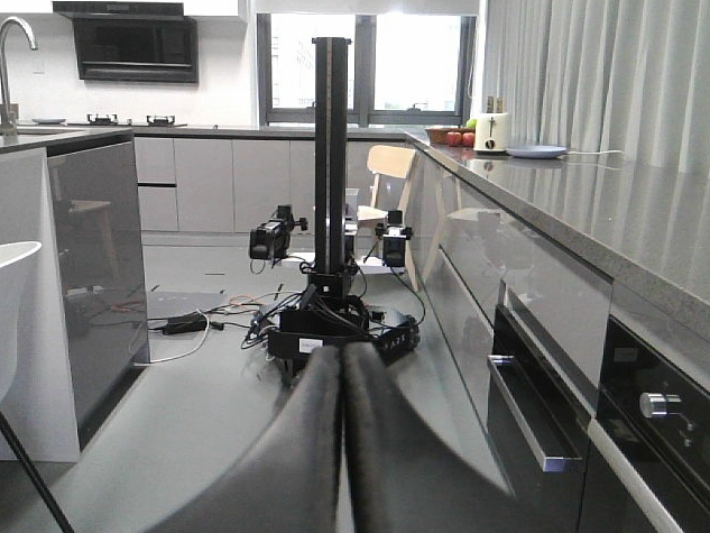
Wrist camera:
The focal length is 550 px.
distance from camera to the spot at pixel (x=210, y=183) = 158.7 inches
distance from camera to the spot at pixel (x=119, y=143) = 73.8 inches
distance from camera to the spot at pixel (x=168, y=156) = 155.7 inches
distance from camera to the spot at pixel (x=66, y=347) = 61.0 inches
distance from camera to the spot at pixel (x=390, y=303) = 117.9 inches
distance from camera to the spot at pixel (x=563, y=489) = 40.6 inches
